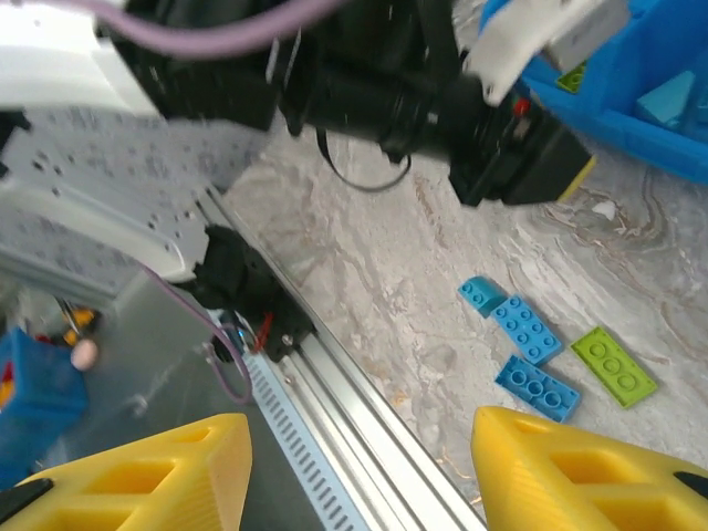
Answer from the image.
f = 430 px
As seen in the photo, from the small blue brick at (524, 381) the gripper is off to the left.
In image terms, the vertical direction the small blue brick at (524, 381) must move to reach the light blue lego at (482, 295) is up.
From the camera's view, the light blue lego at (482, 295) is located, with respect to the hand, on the right.
